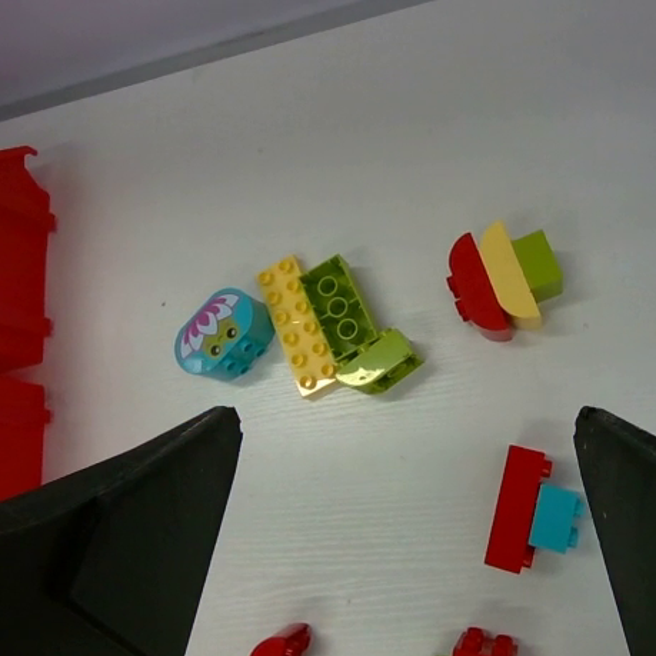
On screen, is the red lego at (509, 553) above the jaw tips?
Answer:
No.
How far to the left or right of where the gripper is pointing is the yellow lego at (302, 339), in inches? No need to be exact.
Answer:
Roughly 3 inches left.
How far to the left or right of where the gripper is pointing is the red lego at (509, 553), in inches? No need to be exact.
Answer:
Roughly 2 inches right.
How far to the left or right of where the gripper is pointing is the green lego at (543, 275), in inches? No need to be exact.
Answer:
Roughly 3 inches right.
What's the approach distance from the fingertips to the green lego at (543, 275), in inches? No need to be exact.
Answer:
Approximately 6 inches.
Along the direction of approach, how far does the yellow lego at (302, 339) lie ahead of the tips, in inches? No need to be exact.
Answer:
6 inches from the fingertips.
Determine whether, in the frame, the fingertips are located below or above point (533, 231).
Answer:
The fingertips appear below point (533, 231) in the frame.
